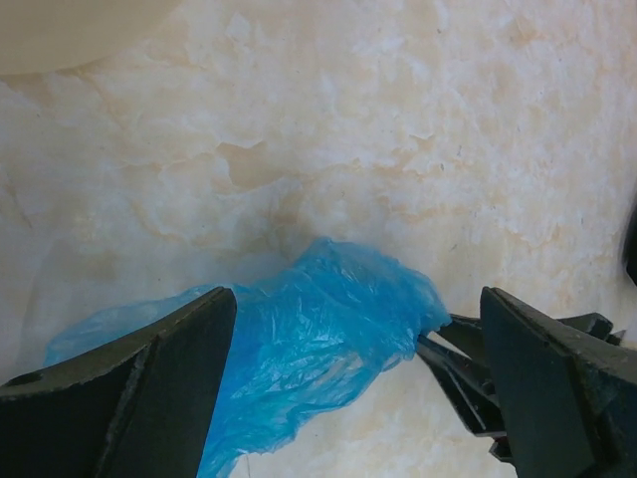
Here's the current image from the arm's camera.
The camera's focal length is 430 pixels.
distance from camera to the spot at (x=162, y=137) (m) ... 0.236
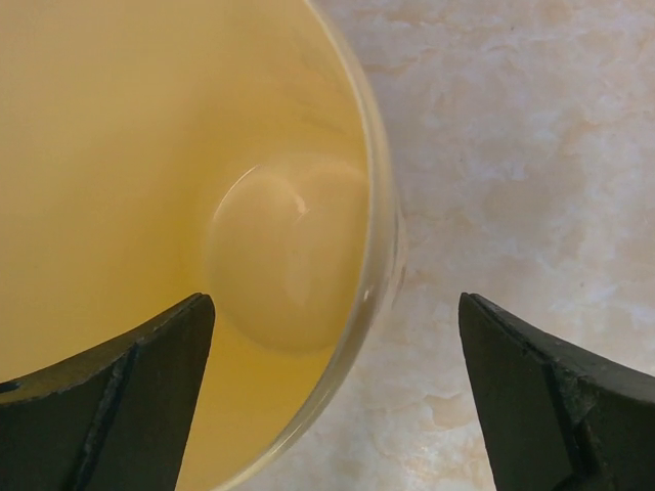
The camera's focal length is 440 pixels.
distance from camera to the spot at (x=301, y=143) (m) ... 0.322
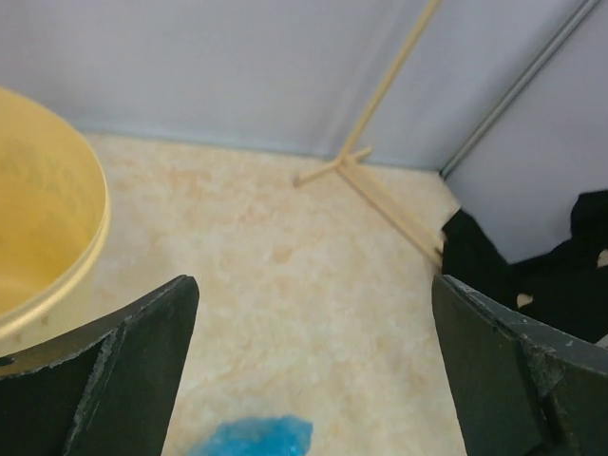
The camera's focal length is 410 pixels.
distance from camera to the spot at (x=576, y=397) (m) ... 0.066
